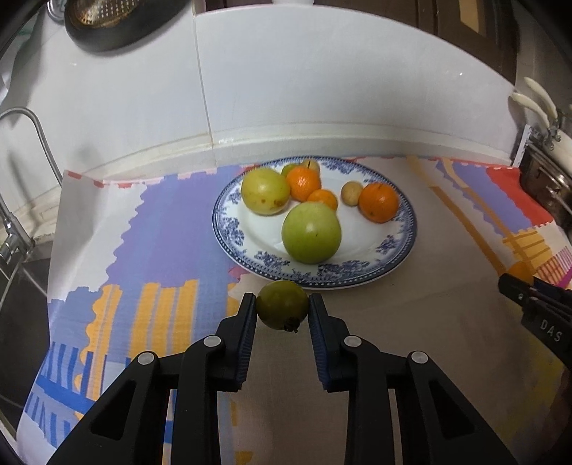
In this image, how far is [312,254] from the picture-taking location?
171 millimetres

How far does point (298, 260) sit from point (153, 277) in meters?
0.138

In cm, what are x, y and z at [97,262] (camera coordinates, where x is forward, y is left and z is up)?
(19.8, 22.7, -3.4)

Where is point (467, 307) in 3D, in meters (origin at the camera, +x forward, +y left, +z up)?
(0.145, -0.164, -0.064)

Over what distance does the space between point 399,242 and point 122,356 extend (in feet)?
0.857

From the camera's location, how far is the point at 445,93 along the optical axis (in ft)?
0.857

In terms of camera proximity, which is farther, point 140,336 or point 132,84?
point 132,84

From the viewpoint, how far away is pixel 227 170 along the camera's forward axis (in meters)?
0.307

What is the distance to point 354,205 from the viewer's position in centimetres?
23.8

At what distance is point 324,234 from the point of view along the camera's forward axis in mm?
167

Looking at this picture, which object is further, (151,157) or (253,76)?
(151,157)

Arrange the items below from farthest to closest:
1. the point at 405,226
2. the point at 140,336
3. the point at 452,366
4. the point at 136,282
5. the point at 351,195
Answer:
the point at 351,195
the point at 405,226
the point at 136,282
the point at 140,336
the point at 452,366

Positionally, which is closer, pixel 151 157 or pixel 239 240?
pixel 239 240

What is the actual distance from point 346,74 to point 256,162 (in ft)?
0.616

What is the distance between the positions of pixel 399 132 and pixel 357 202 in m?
0.193

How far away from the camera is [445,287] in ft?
0.533

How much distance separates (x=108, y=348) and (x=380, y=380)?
201 millimetres

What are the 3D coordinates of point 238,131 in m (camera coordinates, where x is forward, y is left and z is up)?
(0.296, 0.068, 0.146)

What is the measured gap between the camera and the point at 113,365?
0.116 m

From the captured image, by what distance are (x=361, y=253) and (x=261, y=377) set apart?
12.9 cm

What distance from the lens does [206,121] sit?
0.277 meters

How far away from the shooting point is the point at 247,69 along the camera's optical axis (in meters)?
0.234

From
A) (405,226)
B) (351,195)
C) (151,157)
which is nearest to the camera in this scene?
(405,226)
